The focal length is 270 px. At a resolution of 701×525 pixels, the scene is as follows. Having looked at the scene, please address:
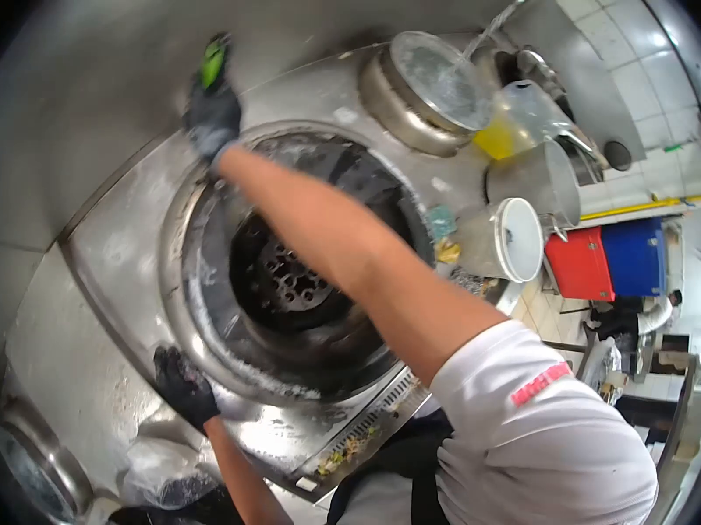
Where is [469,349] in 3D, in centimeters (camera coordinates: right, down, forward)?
(7.2, 5.2, 14.5)

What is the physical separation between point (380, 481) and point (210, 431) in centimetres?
33.1

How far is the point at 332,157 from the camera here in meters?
0.441

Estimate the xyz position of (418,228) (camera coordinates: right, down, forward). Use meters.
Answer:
(0.122, -0.062, 0.474)

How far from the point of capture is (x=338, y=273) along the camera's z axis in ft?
0.772

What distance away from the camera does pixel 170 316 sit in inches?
13.77

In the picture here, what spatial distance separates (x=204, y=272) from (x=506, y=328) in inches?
14.60

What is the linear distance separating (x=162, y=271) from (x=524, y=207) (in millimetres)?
906

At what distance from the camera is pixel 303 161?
0.427 m

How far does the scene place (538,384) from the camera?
0.372ft

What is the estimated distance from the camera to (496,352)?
137 mm

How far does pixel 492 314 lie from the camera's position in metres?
0.165

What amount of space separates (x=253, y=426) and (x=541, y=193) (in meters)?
1.178

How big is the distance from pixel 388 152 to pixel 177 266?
542mm

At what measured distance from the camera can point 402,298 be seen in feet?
0.619

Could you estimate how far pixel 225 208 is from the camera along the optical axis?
0.378 m

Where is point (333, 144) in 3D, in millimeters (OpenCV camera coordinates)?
(-30, -198, 421)
